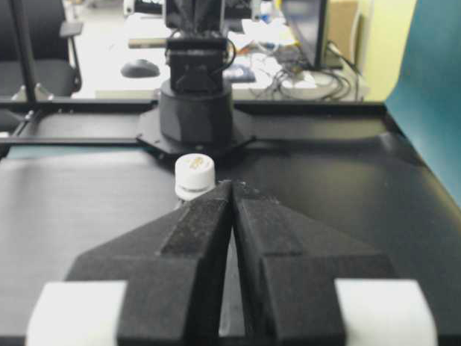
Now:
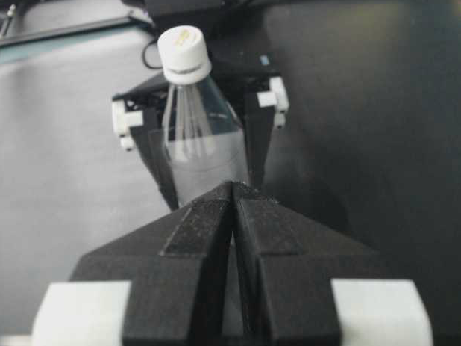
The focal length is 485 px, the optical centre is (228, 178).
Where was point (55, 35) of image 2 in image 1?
[67, 143]
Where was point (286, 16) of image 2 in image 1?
[275, 162]
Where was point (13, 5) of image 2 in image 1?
[31, 111]
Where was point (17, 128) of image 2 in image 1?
[16, 217]
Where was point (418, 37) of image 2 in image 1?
[386, 197]
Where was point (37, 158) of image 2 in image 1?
[31, 248]
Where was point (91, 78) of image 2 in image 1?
[94, 185]
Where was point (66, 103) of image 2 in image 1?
[67, 202]
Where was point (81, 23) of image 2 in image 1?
[93, 137]
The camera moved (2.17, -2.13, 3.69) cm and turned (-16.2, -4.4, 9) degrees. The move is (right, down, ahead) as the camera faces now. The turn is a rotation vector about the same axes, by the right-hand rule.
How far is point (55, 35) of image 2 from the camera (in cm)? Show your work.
In image 1: (67, 143)
Lens distortion: small
Without the rotation = (67, 143) rotated by (16.2, 4.4, -9) degrees = (85, 26)
Parallax in x = 85 - 55 = 30 px
Pixels from centre = 85 - 228 = -143 px
Depth = (focal length × move right - pixels from centre × move ahead) / parallax = (485 × 2.17 - (-143) × 3.69) / 30 = (1052.45 - (-527.67)) / 30 = 1580.12 / 30 = 52.7 cm
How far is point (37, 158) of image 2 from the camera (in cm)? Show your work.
In image 1: (31, 248)
Lens distortion: small
Without the rotation = (31, 248) rotated by (16.2, 4.4, -9) degrees = (77, 137)
Parallax in x = 77 - 37 = 40 px
Pixels from centre = 77 - 228 = -151 px
Depth = (focal length × move right - pixels from centre × move ahead) / parallax = (485 × 2.17 - (-151) × 3.69) / 40 = (1052.45 - (-557.19)) / 40 = 1609.64 / 40 = 40.2 cm
